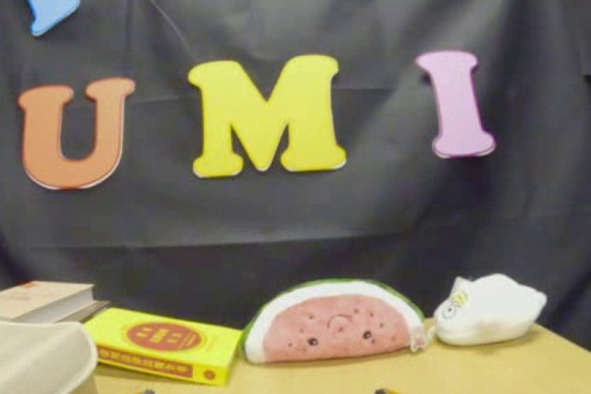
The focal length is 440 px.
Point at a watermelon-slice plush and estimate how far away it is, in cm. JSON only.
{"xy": [334, 324], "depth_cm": 66.6}
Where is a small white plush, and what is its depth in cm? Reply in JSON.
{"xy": [491, 307], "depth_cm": 64.1}
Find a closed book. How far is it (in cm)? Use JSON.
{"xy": [27, 302], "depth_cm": 66.7}
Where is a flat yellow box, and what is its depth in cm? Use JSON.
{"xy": [163, 344], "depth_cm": 64.0}
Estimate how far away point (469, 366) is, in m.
0.602
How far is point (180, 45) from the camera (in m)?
1.037
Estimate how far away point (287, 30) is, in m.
1.024
